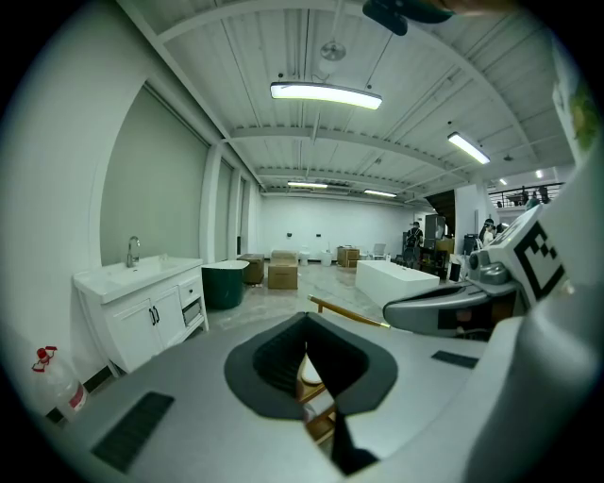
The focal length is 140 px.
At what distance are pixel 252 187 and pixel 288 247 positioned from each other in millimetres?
2349

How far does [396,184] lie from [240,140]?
172.21 inches

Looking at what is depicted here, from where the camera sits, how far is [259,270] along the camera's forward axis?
107.76 inches

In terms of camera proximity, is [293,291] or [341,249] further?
[341,249]

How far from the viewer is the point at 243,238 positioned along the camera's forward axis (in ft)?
12.605

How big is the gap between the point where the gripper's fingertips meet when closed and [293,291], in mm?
2653

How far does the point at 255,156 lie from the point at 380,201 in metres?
4.460

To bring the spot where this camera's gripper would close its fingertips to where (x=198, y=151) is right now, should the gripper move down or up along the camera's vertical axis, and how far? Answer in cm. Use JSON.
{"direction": "up", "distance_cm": 146.8}

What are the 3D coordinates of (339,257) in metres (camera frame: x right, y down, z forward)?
(1.319, 0.501, 4.859)

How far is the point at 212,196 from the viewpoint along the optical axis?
210.5 centimetres

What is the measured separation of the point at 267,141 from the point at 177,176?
1833mm

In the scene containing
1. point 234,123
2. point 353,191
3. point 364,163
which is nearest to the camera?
point 234,123

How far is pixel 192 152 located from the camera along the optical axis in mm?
1531

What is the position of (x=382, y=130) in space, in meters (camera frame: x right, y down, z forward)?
(1.365, -1.894, 1.828)

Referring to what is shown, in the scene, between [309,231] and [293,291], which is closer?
[293,291]

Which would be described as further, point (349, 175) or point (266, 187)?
point (266, 187)

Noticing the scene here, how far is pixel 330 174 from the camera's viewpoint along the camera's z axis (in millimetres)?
3716

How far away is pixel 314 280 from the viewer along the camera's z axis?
325.4 centimetres

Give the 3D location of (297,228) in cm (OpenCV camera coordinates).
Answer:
(-13.7, -50.0, 501.1)

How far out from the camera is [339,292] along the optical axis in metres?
2.568

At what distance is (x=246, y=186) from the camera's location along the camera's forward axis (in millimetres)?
3788

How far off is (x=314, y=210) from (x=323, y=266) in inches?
78.49

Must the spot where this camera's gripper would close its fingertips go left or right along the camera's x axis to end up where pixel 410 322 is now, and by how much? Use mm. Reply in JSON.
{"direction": "right", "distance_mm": 90}

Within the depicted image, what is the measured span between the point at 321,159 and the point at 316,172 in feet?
1.873

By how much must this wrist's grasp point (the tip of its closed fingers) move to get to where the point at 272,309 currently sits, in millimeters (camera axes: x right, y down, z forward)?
(-421, 896, 1763)

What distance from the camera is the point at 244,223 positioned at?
383.2cm

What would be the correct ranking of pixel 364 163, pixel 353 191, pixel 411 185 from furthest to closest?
pixel 353 191
pixel 411 185
pixel 364 163
